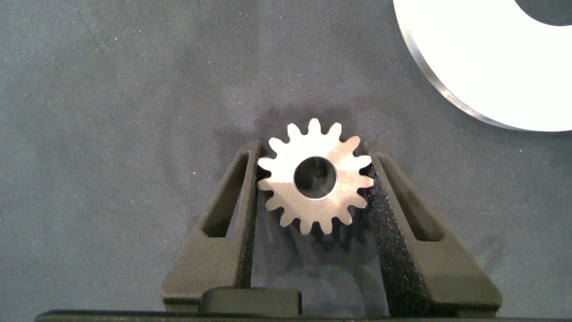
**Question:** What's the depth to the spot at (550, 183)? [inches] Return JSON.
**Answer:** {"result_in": 5.3}

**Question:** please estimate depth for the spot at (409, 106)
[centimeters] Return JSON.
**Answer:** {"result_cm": 12.9}

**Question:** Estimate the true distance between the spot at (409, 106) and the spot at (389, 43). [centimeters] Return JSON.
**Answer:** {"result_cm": 2.9}

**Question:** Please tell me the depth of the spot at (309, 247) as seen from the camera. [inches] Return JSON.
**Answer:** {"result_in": 5.2}

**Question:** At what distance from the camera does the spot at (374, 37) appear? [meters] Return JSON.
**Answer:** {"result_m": 0.126}

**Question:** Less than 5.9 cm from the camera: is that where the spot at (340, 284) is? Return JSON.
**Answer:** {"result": false}

